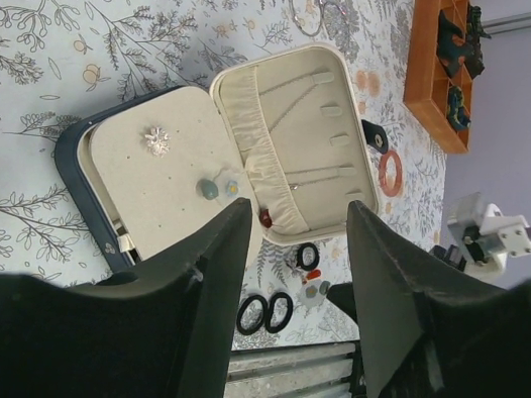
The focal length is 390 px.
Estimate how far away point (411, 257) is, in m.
0.092
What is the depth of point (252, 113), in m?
0.310
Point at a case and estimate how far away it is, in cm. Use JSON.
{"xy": [278, 129], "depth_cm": 31.8}
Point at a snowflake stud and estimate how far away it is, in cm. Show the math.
Position in the image: (156, 139)
Endpoints: (150, 133), (167, 151)
Apparent span = sqrt((167 - 150)^2 + (151 - 133)^2) = 25 px
Real span ≈ 1.7 cm
Distance from the camera = focal length * real span / apparent span = 390 * 1.7 / 25 = 26.5 cm
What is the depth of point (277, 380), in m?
0.406
